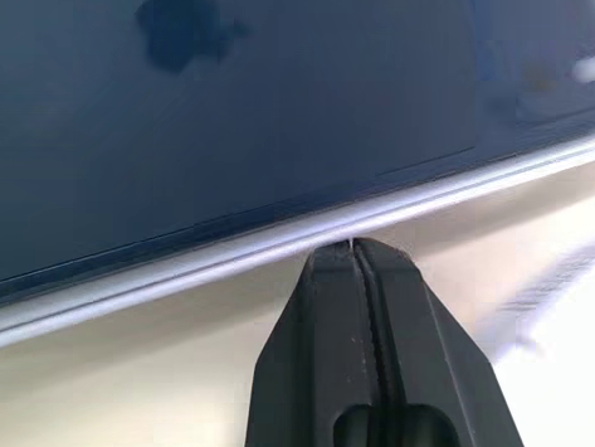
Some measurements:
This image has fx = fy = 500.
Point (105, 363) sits 107 mm from the camera.
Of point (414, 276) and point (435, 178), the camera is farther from point (435, 178).
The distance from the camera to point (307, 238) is 105 mm.
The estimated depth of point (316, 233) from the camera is 106 mm.
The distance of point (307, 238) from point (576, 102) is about 87 mm.
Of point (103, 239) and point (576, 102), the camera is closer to point (103, 239).
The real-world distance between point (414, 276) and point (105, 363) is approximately 71 mm.
